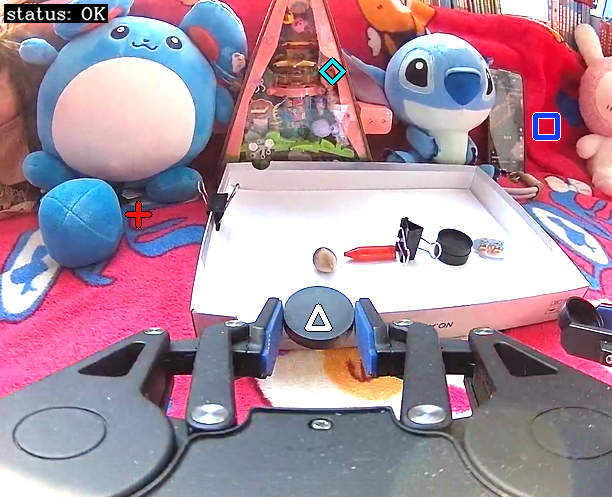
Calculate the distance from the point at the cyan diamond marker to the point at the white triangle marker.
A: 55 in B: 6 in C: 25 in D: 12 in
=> D: 12 in
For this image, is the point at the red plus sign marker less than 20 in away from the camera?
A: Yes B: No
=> A: Yes
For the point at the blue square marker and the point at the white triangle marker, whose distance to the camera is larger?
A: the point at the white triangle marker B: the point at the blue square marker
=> B: the point at the blue square marker
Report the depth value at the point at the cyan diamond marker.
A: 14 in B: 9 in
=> A: 14 in
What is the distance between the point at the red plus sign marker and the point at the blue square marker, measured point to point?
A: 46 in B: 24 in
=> B: 24 in
